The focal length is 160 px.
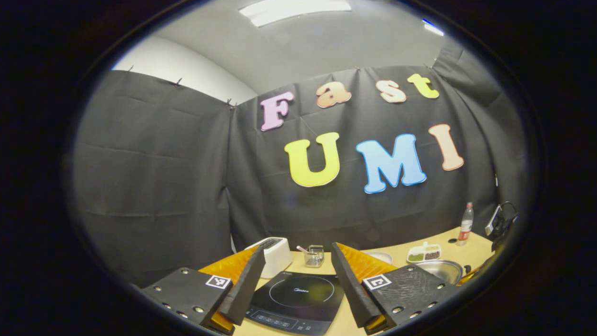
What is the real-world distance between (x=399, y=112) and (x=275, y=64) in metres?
2.169

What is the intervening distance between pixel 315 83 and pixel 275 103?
14.66 inches

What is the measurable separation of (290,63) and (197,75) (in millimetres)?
1442

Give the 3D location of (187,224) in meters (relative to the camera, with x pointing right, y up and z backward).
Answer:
(-0.716, -0.406, -0.724)

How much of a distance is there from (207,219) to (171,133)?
731 millimetres

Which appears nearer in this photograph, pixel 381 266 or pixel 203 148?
pixel 381 266

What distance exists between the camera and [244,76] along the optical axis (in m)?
2.105

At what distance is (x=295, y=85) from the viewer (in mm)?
1106

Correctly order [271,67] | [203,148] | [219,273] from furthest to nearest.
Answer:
[271,67], [203,148], [219,273]

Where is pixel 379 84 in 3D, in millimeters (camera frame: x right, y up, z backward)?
(560, 663, -799)

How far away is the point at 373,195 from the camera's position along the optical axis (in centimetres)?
73.1

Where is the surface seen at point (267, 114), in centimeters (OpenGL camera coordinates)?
(-24.7, 48.4, -112.7)

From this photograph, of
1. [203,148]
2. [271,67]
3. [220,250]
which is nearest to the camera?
[220,250]

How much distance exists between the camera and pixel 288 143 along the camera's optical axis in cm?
98.6

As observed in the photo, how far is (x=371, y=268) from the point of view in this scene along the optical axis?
0.084 meters

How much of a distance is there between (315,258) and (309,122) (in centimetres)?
90.6

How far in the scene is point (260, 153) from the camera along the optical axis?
3.485ft

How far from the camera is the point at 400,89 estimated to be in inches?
28.71

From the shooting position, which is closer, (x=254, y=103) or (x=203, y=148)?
(x=203, y=148)

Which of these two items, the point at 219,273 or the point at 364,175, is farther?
the point at 364,175

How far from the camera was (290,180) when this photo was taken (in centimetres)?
92.5

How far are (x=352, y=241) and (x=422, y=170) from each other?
600 mm

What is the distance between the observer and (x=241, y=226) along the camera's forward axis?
0.991 meters
